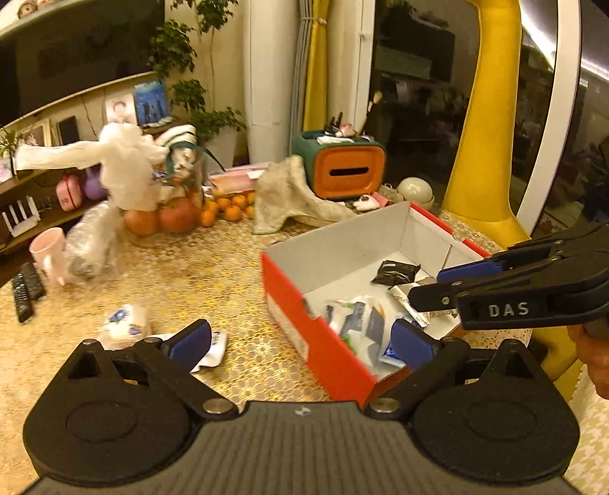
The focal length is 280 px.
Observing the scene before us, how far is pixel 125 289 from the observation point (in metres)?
0.421

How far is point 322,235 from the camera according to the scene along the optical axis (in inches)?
15.04

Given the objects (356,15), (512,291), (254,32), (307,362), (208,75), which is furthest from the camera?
(208,75)

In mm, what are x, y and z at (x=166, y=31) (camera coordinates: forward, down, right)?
(1043, -1186, -723)

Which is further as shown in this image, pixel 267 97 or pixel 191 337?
pixel 267 97

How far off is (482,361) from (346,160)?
57.4cm

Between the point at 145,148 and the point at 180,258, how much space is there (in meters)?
0.227

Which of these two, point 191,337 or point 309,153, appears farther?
point 309,153

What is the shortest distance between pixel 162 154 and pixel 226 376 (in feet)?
1.457

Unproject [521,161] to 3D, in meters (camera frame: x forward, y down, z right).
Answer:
(1.304, -0.567, 1.353)

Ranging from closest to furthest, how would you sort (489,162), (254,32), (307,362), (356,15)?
1. (307,362)
2. (489,162)
3. (356,15)
4. (254,32)

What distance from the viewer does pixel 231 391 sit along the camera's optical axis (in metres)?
0.302

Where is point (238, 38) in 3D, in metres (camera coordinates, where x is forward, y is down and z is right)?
(1.367, -1.333, -0.396)

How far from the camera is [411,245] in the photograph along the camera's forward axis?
0.482 meters

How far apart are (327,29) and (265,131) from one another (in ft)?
2.437

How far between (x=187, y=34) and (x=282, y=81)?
0.665 m

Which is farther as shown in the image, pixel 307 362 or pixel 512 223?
pixel 512 223

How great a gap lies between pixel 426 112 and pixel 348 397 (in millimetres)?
2619

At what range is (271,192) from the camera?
611 millimetres

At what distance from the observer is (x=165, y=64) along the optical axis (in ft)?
3.939

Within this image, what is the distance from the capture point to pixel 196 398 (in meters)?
0.061

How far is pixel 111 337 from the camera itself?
308 millimetres

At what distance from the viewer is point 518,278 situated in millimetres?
105
